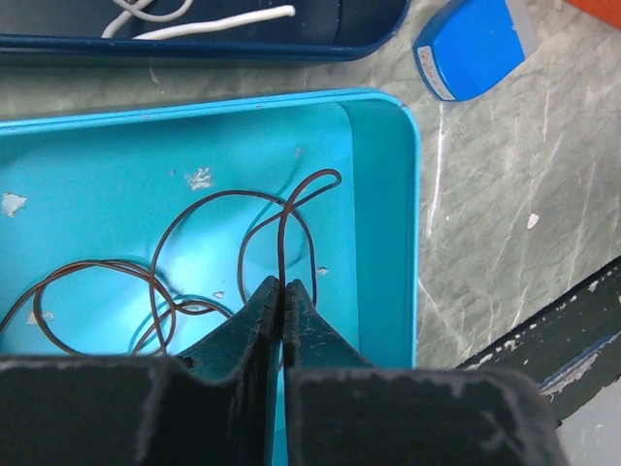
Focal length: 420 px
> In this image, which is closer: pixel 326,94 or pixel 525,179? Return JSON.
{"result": "pixel 326,94"}
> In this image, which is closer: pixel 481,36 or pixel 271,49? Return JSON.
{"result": "pixel 271,49"}
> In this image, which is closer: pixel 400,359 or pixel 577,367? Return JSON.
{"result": "pixel 400,359"}
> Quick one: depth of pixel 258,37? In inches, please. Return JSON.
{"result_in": 6.8}
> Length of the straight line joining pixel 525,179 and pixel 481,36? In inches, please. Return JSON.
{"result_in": 4.0}
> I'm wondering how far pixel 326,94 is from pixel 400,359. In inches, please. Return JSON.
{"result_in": 4.9}
